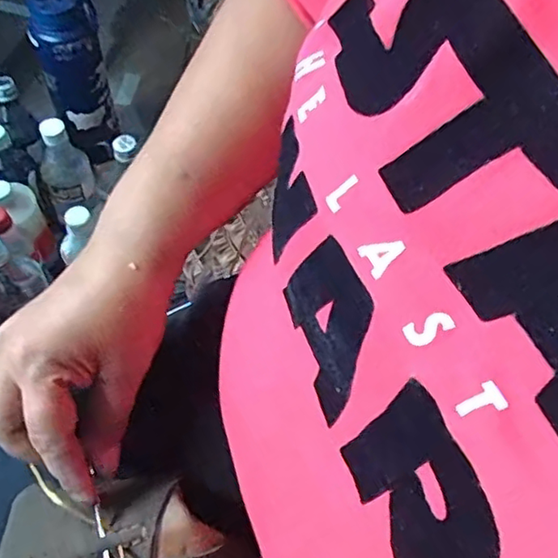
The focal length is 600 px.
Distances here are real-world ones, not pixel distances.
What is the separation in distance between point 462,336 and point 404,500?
0.173 ft

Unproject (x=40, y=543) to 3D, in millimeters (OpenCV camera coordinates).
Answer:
(-117, 129, 283)

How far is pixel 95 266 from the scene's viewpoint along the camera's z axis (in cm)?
29.3

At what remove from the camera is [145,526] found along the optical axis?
292 millimetres

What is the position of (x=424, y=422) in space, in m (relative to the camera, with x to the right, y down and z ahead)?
(0.039, 0.039, 0.161)

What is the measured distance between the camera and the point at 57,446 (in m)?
0.276

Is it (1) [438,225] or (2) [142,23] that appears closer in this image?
(1) [438,225]

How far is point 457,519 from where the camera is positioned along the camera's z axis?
15.2 cm

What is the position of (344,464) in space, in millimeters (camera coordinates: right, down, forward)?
(22, 61, 195)

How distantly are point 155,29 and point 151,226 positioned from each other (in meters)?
0.967

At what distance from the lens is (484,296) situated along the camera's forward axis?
15.6 cm

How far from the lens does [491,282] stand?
156 mm

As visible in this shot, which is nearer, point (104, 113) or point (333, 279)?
point (333, 279)

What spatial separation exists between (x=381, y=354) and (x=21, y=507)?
225 millimetres

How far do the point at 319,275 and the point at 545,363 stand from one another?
7.7 centimetres

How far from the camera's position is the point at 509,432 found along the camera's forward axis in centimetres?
14.2

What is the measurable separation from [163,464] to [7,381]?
0.097 metres

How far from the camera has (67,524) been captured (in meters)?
0.286

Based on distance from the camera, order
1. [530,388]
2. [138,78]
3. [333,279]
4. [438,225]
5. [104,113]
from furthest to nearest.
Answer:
1. [138,78]
2. [104,113]
3. [333,279]
4. [438,225]
5. [530,388]

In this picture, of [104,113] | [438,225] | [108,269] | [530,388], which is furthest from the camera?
[104,113]

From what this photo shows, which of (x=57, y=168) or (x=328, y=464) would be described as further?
(x=57, y=168)

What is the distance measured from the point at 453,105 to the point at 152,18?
1.112 meters

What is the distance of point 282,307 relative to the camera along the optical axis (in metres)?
0.236
